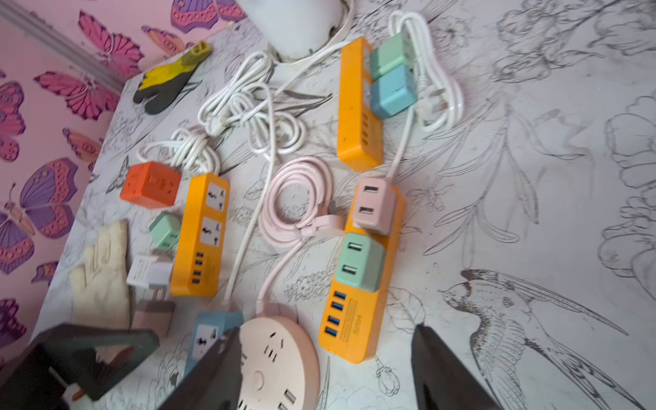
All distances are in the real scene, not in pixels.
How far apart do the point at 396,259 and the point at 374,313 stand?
0.059 metres

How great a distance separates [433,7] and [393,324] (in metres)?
0.382

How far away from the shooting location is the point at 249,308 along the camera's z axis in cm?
35.2

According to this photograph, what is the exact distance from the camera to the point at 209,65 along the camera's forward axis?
583mm

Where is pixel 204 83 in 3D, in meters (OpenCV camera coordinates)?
(-0.262, -0.240, 0.567)

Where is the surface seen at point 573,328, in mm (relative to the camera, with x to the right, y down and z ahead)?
(187, 87, 216)

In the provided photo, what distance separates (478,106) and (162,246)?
1.569 feet

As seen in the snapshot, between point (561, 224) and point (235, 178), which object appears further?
point (235, 178)

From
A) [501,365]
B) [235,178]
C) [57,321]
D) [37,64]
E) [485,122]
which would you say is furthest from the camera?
[37,64]

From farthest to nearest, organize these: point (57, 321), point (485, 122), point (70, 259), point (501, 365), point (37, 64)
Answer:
point (37, 64) > point (70, 259) > point (57, 321) > point (485, 122) > point (501, 365)

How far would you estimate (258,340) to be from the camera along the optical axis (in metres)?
0.301

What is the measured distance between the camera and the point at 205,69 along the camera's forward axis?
23.00 inches

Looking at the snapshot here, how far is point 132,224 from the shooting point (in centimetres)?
52.4

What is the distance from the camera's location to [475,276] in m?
0.253

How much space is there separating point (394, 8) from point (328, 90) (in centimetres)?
15.0

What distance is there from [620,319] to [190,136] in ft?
1.781

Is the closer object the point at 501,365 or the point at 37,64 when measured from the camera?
the point at 501,365

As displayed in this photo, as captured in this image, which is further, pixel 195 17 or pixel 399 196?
pixel 195 17

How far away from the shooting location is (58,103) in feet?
2.226

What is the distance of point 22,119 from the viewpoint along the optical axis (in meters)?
0.619

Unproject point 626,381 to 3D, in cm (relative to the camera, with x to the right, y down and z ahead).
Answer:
(20.5, 11.2, 19.7)

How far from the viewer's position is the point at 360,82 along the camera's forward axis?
0.314 meters

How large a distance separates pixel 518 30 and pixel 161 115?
2.184 feet
